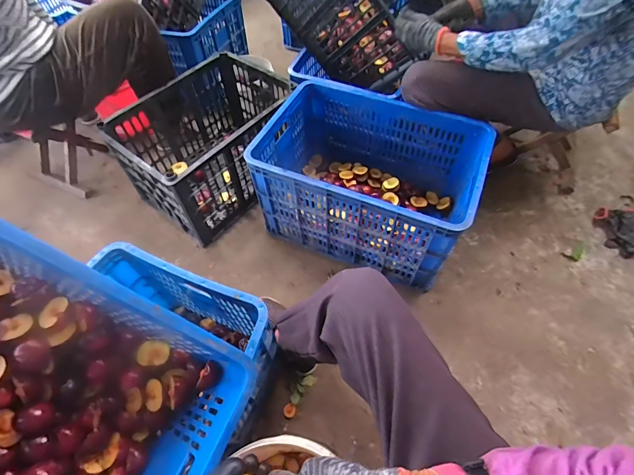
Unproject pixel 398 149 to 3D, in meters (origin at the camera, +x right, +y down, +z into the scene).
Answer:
(0.251, -0.269, 1.033)

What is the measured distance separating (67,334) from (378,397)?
45.9cm

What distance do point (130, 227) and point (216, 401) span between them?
76.9cm

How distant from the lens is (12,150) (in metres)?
1.20

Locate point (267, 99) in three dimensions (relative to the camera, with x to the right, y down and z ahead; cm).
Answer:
(-16.5, -46.3, 113.1)

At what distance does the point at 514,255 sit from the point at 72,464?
1.10 m

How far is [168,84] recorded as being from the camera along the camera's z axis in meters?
1.05

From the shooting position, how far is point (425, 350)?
1.433 feet

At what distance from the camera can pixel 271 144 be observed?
35.70 inches

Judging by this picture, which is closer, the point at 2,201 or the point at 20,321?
the point at 20,321

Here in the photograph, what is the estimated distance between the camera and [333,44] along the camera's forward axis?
1.08m

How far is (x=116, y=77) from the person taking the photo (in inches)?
38.93

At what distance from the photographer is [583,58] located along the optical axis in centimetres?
81.9

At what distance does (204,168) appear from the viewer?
2.876 ft

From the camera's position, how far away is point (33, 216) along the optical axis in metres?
1.13

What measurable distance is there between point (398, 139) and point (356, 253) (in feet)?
1.19

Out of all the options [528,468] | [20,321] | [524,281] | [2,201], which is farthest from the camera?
[2,201]

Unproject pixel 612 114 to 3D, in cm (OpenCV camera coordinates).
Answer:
(77.6, -32.3, 88.6)

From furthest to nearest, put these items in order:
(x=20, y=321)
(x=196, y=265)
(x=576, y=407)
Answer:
(x=196, y=265)
(x=576, y=407)
(x=20, y=321)

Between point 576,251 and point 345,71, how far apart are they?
905 millimetres

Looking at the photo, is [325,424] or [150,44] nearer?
[325,424]

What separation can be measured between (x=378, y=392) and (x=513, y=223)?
84.9 cm
